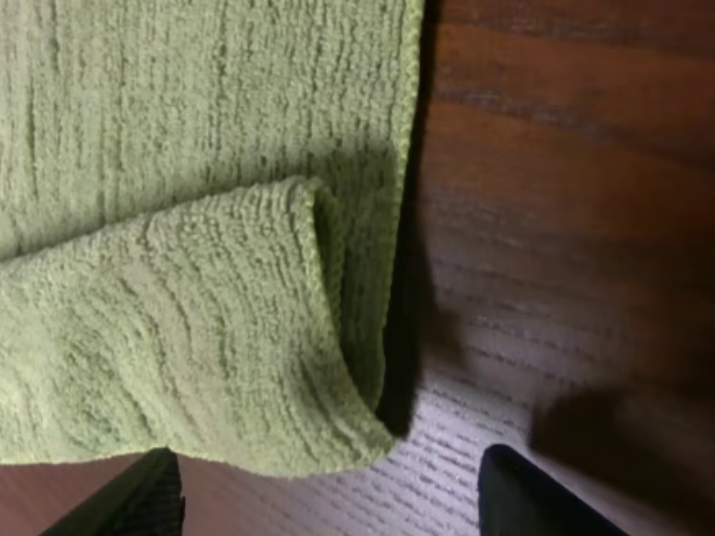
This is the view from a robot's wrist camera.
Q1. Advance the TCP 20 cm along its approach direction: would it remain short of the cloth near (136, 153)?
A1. no

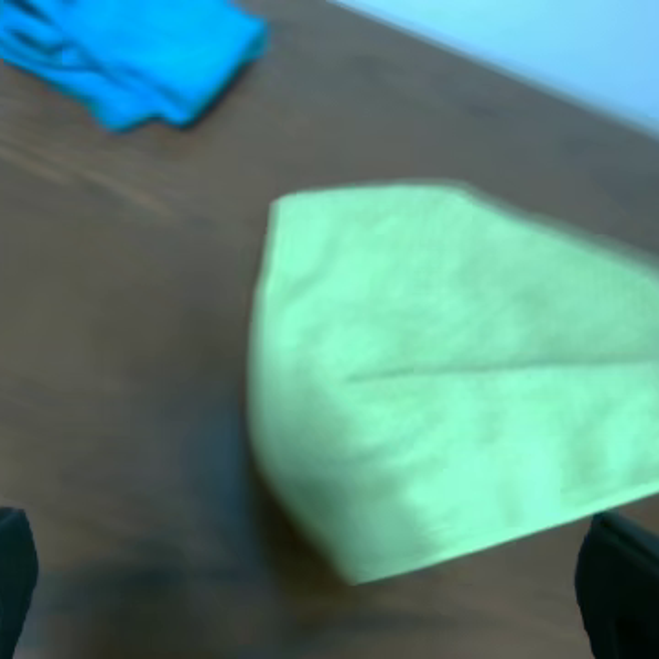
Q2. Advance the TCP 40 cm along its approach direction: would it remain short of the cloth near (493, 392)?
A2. no

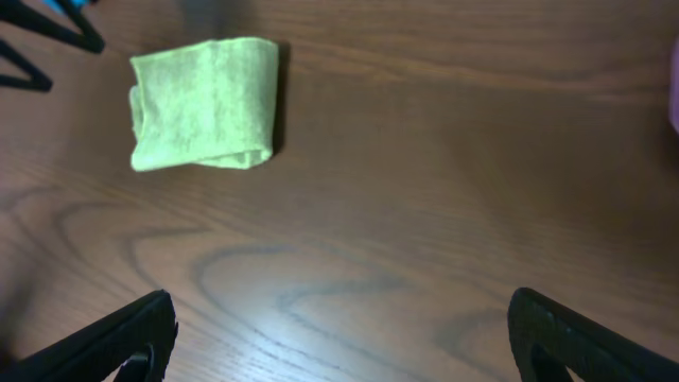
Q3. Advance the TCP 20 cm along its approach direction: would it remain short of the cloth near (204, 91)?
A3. yes

